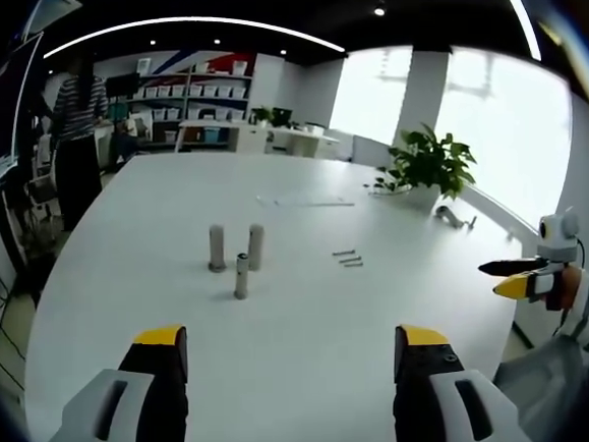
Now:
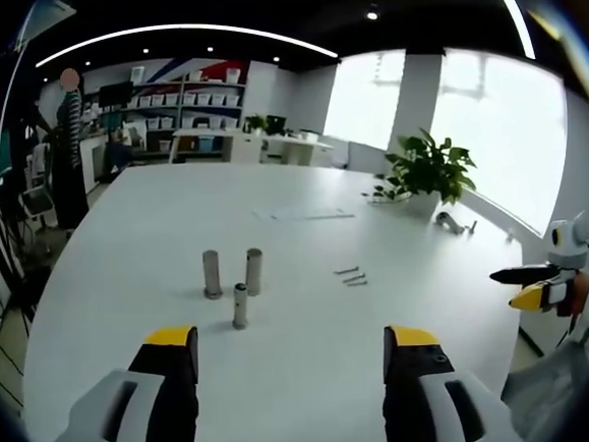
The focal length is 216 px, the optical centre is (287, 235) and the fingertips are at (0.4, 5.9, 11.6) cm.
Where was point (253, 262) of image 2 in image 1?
[256, 237]
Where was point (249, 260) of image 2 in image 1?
[252, 235]
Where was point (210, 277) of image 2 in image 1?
[214, 251]
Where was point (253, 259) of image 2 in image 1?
[256, 234]
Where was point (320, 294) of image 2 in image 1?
[318, 273]
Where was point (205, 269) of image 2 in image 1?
[211, 243]
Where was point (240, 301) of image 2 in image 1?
[242, 271]
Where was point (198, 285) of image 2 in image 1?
[203, 259]
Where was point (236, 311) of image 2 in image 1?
[238, 282]
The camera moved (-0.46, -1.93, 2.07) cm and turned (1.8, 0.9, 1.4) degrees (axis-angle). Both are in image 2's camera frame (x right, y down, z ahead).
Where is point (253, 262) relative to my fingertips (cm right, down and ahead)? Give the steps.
In image 1: (256, 237)
Lens distortion: small
With the camera's turn undone = (256, 237) rotated by (-1.8, -0.9, -1.4) degrees = (253, 245)
Parallax in y = 245 - 262 = -17 px
Pixels from centre = 245 - 235 = 10 px
Depth = (focal length * move down - pixels from centre * move ahead) / parallax = (216 * (-1.93) - 10 * 2.07) / (-17) = (-416.88 - 20.7) / (-17) = -437.58 / (-17) = 25.7 cm
Right of the camera = (x - centre x) * depth / focal length = (253 - 287) * 25.7 / 216 = -4.0 cm
Down from the camera = (y - centre y) * depth / focal length = (262 - 235) * 25.7 / 216 = 3.2 cm
Offset = (right, down, depth) - fingertips = (-4.0, 3.2, 25.7) - (0.4, 5.9, 11.6) = (-4.4, -2.7, 14.1) cm
Would closing now pinch that exact spot? no
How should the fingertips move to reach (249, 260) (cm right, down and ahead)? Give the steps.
In image 1: (252, 235)
Lens distortion: small
With the camera's turn undone = (252, 235) rotated by (-1.8, -0.9, -1.4) degrees = (249, 243)
Parallax in y = 243 - 260 = -17 px
Pixels from centre = 243 - 235 = 8 px
Depth = (focal length * move down - pixels from centre * move ahead) / parallax = (216 * (-1.93) - 8 * 2.07) / (-17) = (-416.88 - 16.56) / (-17) = -433.44 / (-17) = 25.5 cm
Right of the camera = (x - centre x) * depth / focal length = (249 - 287) * 25.5 / 216 = -4.5 cm
Down from the camera = (y - centre y) * depth / focal length = (260 - 235) * 25.5 / 216 = 3.0 cm
Offset = (right, down, depth) - fingertips = (-4.5, 3.0, 25.5) - (0.4, 5.9, 11.6) = (-4.9, -2.9, 13.9) cm
Would closing now pinch that exact spot? no
